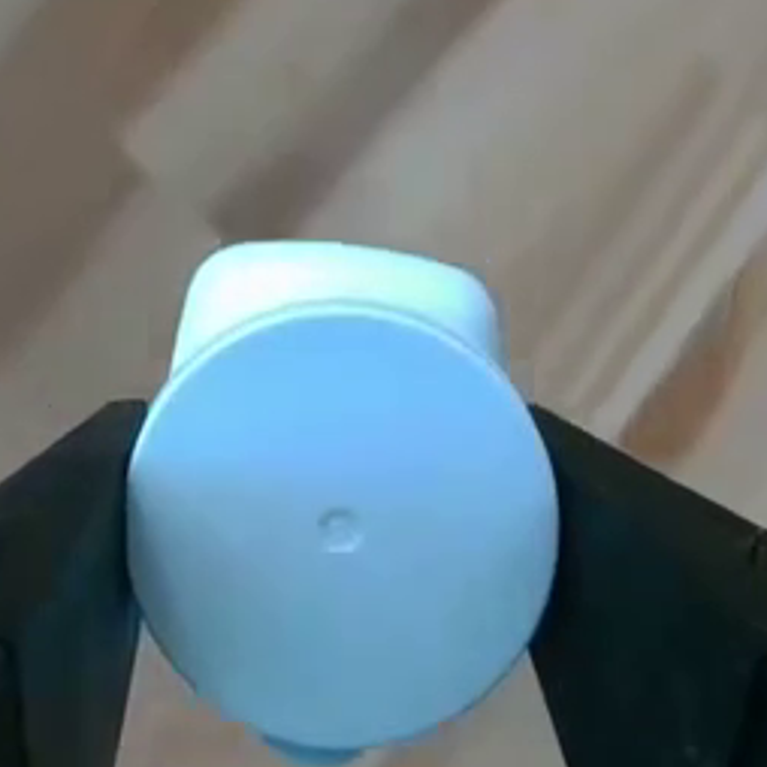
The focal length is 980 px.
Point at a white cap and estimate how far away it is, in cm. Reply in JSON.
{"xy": [342, 475], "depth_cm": 8.5}
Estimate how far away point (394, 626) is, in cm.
8.5
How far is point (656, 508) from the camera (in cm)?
7.8
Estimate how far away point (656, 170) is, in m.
0.235
